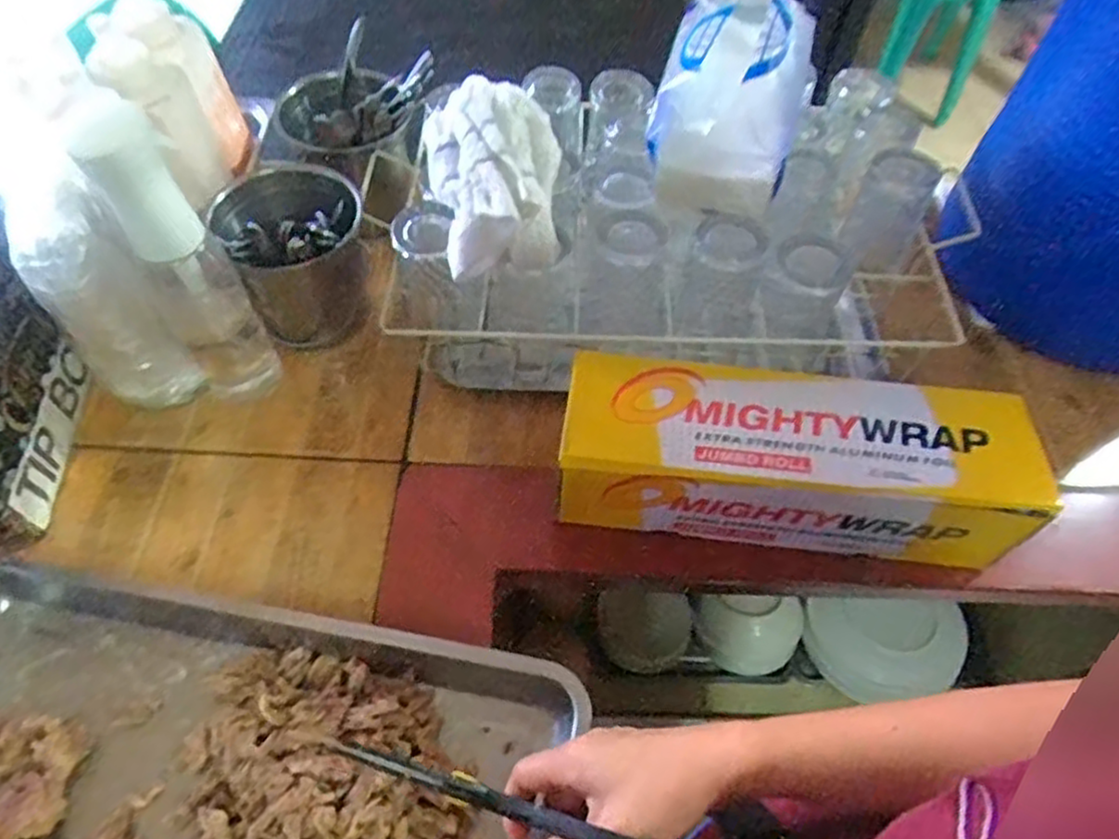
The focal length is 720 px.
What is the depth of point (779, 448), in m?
0.54
